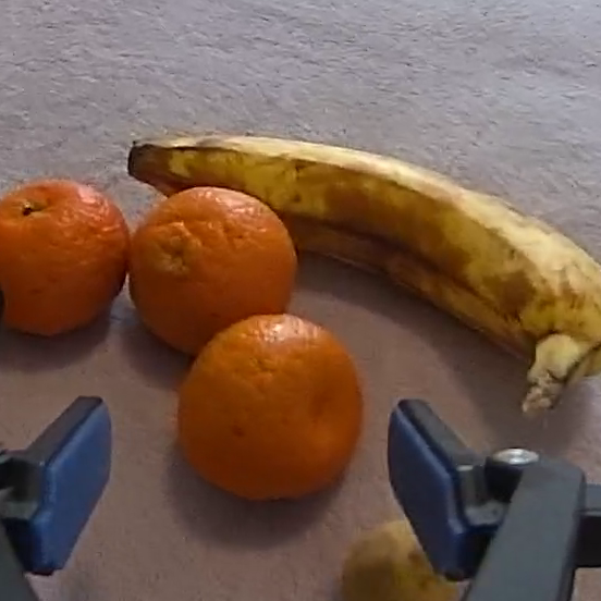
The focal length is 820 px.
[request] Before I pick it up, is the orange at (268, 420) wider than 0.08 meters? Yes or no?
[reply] no
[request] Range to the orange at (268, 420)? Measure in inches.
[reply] about 7.2 inches
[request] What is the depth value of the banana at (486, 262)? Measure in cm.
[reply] about 21.4 centimeters
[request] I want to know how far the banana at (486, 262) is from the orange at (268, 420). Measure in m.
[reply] about 0.075 meters
